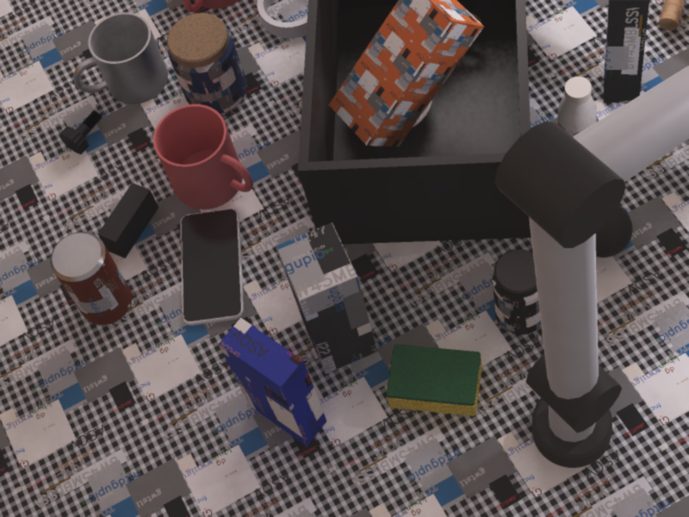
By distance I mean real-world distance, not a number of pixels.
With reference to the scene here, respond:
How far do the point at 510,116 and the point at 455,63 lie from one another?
0.136 meters

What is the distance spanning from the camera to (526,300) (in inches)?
57.42

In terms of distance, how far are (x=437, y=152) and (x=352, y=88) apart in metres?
0.147

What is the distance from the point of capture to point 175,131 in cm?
166.3

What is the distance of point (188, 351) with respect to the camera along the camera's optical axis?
1585 mm

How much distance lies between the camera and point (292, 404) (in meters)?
1.407

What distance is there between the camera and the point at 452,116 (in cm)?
169.4

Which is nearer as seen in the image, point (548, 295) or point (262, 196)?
point (548, 295)

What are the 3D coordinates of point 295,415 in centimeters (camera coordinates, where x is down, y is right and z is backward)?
(17.0, -5.3, -143.1)

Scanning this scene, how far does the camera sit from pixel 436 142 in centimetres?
167.8

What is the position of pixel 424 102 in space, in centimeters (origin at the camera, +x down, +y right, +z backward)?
(-18.9, 9.7, -160.7)

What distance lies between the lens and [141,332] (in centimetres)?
160.6

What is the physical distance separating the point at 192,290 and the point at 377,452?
31.2cm

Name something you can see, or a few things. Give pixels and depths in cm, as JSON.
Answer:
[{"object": "box", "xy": [404, 69], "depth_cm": 155.3}]

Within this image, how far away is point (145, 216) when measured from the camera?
1667 mm

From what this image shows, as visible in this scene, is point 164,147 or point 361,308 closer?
point 361,308

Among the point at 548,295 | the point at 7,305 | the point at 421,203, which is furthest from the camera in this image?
the point at 7,305

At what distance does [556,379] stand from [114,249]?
2.044ft
